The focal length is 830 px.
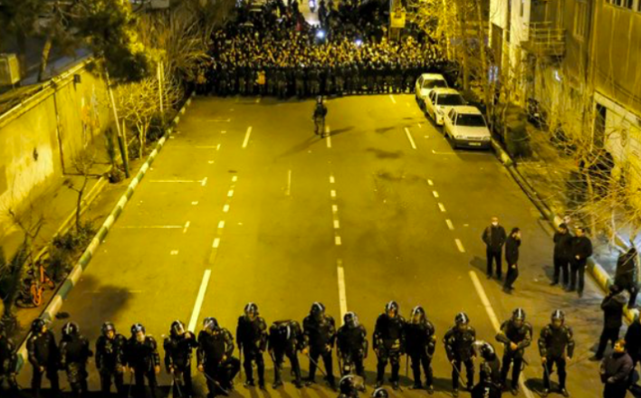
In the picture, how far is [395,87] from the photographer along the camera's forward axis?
3667 cm

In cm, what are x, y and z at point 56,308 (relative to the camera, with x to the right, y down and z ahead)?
(-512, 213, 1606)

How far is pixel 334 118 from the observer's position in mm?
32050

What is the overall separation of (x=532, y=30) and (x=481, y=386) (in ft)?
63.9

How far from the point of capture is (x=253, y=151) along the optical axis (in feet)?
89.9

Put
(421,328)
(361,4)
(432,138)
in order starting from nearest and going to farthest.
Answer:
1. (421,328)
2. (432,138)
3. (361,4)

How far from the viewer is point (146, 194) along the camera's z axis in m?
23.1

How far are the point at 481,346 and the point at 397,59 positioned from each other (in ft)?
86.7

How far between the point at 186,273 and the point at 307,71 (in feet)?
62.2

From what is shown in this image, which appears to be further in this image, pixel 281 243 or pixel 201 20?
pixel 201 20

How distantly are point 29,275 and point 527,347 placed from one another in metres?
9.60

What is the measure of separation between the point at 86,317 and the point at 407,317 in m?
6.12

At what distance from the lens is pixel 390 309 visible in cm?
1268

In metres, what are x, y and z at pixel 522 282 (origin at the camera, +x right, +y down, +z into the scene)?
(4.23, 1.75, 17.39)

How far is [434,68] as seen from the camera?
37551mm

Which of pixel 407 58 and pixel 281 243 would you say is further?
pixel 407 58

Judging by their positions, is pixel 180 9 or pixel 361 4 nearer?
pixel 180 9

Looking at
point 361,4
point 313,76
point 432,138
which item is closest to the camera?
point 432,138

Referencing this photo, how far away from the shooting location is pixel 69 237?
18474 millimetres

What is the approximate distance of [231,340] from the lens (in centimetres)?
1266

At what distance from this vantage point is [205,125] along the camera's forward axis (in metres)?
30.9

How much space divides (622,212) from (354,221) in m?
6.41

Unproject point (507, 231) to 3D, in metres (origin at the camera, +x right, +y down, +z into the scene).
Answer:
(4.56, 0.78, 20.29)
